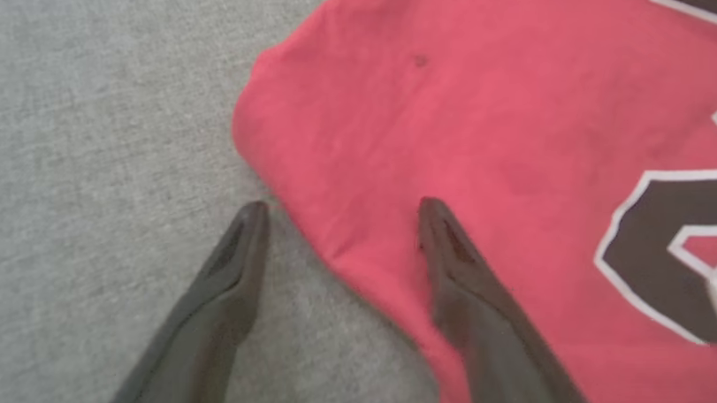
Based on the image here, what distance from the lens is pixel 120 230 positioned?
0.097 metres

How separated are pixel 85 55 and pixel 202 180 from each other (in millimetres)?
55

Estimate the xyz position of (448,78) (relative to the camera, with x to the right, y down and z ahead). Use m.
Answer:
(0.024, -0.033, 0.113)

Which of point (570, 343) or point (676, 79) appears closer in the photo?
point (570, 343)

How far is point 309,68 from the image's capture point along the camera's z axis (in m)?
0.101

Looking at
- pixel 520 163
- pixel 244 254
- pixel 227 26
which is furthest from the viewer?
pixel 227 26

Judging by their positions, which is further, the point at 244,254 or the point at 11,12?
the point at 11,12

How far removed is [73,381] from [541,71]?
0.129m

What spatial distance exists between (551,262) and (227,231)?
0.073m

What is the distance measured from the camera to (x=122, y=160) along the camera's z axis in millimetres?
104

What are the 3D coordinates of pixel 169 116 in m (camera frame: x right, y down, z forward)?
(-0.050, -0.023, 0.111)

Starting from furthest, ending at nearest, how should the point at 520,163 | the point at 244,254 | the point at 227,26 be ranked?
the point at 227,26 > the point at 520,163 > the point at 244,254

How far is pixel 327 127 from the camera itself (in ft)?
0.332

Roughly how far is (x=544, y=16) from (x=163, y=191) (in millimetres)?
111

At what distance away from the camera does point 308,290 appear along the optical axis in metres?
0.098

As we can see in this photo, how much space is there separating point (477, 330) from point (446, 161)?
4.5cm

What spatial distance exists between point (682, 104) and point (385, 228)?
0.089 meters

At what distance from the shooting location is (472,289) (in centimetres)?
8.1

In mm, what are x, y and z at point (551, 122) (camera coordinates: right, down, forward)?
(49, -20, 110)

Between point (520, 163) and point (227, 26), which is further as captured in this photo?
point (227, 26)

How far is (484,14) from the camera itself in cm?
11.7

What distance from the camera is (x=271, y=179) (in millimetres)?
97

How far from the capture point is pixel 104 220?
97 millimetres
